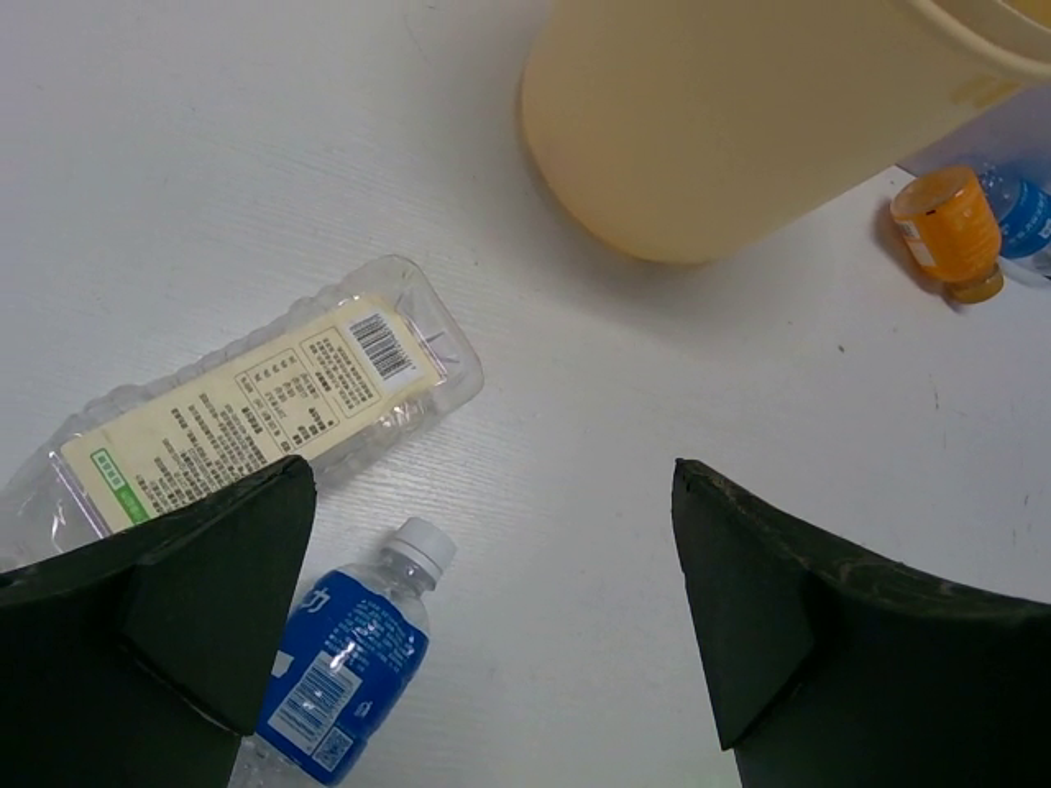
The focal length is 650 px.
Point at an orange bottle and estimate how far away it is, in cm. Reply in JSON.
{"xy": [943, 214], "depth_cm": 52.0}
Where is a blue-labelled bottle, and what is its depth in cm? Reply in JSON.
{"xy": [355, 641], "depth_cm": 27.0}
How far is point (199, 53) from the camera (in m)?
0.365
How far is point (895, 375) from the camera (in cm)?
53.5
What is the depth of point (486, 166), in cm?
42.3
